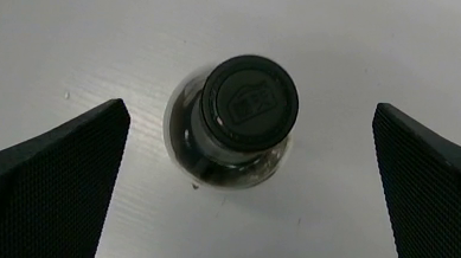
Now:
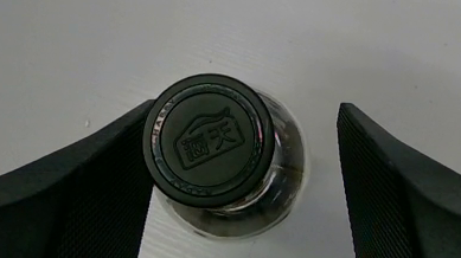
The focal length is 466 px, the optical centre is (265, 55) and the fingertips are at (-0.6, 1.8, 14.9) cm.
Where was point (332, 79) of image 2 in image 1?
[293, 61]
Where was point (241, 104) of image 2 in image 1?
[276, 78]
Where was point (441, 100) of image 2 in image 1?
[386, 82]
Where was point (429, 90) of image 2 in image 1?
[377, 74]
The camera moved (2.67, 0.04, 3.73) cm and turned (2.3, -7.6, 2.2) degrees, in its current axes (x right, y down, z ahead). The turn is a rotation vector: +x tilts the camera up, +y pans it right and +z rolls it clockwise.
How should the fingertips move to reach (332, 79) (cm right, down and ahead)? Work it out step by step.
Same point in image 1: (293, 61)
Lens distortion: small
Corrected for the turn = (293, 61) rotated by (-2.3, 7.6, -2.2) degrees = (357, 78)
Shift in x = 357 - 332 = 25 px
Pixels from centre = 357 - 265 = 92 px
Depth = (focal length · move right - pixels from centre · move ahead) / shift = (466 · 2.67 - 92 · 3.73) / 25 = (1244.22 - 343.16) / 25 = 901.06 / 25 = 36.0 cm
Right of the camera = (x - centre x) · depth / focal length = (332 - 265) · 36.0 / 466 = 5.2 cm
Down from the camera = (y - centre y) · depth / focal length = (79 - 55) · 36.0 / 466 = 1.9 cm
Offset = (right, down, depth) - fingertips = (5.2, 1.9, 36.0) - (-0.6, 1.8, 14.9) = (5.8, 0.1, 21.1) cm
Between the fingers? no
